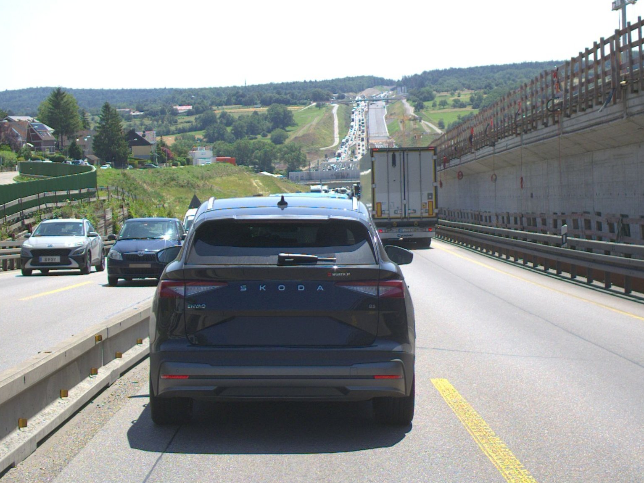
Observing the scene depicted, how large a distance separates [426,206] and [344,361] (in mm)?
47662

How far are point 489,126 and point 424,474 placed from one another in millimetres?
67888

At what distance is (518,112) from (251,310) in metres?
54.8

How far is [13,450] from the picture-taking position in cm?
837

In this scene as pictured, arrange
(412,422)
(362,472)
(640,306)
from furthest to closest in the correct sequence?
1. (640,306)
2. (412,422)
3. (362,472)

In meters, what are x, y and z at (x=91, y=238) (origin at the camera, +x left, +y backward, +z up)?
(6.24, -38.93, 0.09)

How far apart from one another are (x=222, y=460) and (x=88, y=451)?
0.89 metres

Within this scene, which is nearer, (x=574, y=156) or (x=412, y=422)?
(x=412, y=422)

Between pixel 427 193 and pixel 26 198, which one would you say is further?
pixel 427 193

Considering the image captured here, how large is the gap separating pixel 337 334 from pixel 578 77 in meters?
38.7

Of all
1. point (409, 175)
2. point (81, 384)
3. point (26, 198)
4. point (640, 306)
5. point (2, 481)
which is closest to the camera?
point (2, 481)

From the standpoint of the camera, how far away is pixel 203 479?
8176 mm

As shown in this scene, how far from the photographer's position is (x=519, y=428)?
33.2ft

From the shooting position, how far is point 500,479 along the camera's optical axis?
8.28 meters

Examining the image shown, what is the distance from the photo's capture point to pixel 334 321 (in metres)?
8.90

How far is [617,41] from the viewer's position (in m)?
39.8

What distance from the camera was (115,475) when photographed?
27.1 feet

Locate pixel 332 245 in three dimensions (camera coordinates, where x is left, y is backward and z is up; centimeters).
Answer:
(-7, -912, -2)

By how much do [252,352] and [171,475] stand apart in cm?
101

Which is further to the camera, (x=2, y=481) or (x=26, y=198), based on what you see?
(x=26, y=198)

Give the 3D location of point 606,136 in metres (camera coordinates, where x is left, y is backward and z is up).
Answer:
(-8.81, -44.69, 3.24)

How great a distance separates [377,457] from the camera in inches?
349

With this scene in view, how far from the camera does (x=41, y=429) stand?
8937 mm
